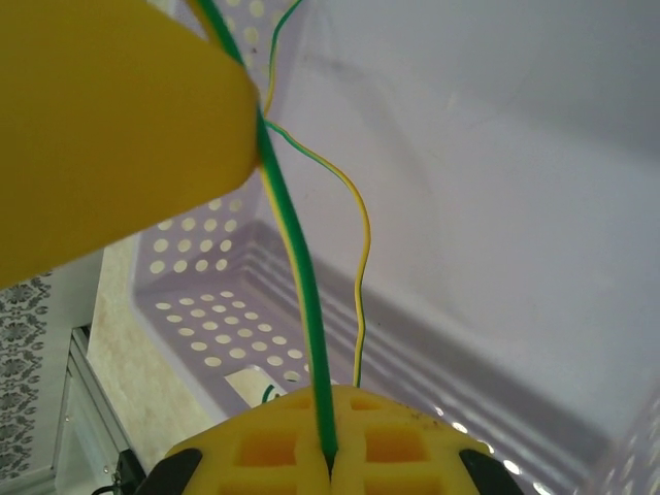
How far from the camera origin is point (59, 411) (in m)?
0.63

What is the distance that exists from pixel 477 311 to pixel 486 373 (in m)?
0.03

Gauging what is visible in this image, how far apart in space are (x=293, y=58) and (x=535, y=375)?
216 millimetres

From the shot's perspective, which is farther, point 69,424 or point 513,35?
point 69,424

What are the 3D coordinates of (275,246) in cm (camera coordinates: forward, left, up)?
(27.9, 3.7, 0.3)

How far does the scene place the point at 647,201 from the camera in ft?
0.47

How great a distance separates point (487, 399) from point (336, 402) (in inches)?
5.27

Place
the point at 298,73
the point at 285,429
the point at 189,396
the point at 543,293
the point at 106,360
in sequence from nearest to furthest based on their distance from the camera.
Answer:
the point at 285,429 < the point at 543,293 < the point at 298,73 < the point at 189,396 < the point at 106,360

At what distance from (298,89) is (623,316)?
8.15 inches

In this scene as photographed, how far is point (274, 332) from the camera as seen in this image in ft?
0.84

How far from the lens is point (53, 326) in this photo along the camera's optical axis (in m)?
0.56

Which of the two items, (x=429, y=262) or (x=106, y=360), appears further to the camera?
(x=106, y=360)

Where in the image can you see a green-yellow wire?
(299, 278)

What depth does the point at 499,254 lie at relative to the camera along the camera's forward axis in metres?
0.18

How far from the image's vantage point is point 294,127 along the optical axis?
10.18 inches

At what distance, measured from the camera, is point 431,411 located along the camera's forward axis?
20.4cm

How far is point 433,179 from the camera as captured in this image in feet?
0.66

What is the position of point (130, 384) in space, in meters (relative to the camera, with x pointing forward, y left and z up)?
(0.453, 0.225, -0.149)
